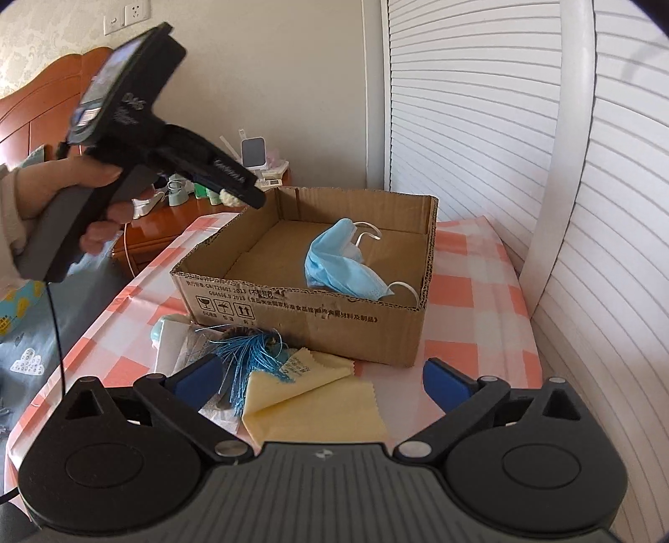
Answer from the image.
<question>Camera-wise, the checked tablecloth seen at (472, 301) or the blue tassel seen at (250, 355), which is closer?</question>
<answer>blue tassel</answer>
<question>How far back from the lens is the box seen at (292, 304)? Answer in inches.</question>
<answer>10.5</answer>
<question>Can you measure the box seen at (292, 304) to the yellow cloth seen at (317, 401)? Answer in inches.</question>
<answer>3.4</answer>
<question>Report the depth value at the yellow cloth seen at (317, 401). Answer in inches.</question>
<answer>8.9</answer>
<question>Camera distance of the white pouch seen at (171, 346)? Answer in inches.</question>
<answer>11.0</answer>
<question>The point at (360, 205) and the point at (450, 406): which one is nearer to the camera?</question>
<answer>point at (450, 406)</answer>
